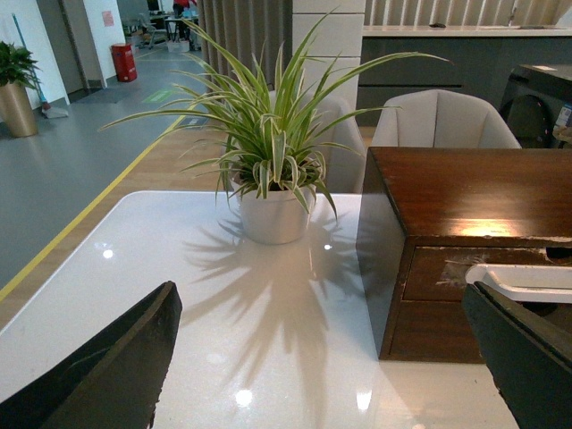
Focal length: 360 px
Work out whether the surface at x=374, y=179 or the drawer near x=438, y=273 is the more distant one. the surface at x=374, y=179
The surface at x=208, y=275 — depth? ~62.2 centimeters
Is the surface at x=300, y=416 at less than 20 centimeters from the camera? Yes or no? no
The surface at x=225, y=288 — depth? ~59.6 centimeters
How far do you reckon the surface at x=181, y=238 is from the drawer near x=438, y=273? ~50.2 centimeters
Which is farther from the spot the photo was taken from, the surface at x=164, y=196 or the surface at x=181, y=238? the surface at x=164, y=196
